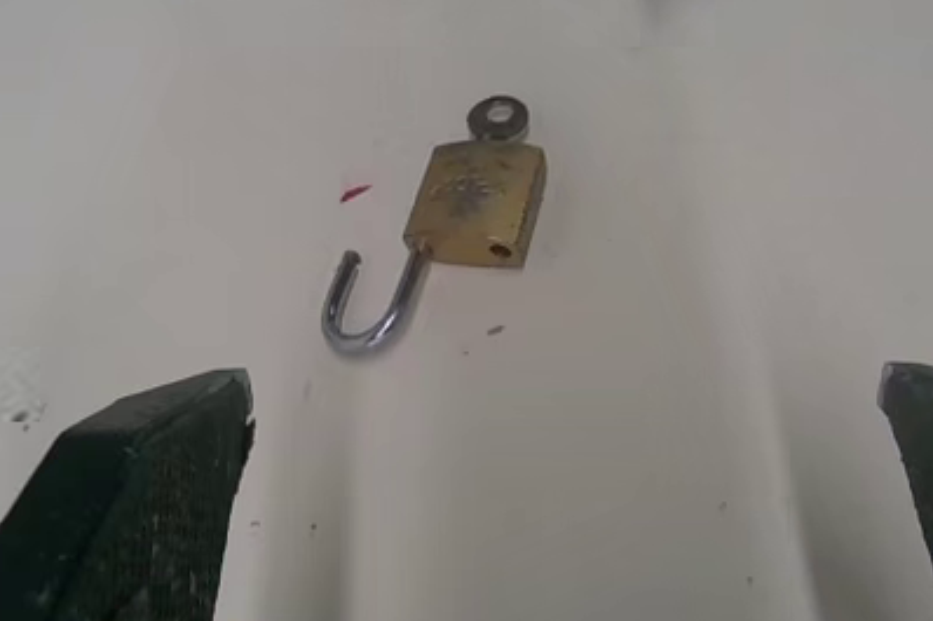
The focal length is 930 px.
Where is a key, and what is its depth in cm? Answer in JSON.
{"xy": [495, 118], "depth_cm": 19.2}
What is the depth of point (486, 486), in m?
0.15
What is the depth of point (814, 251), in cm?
16.0
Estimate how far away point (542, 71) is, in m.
0.20
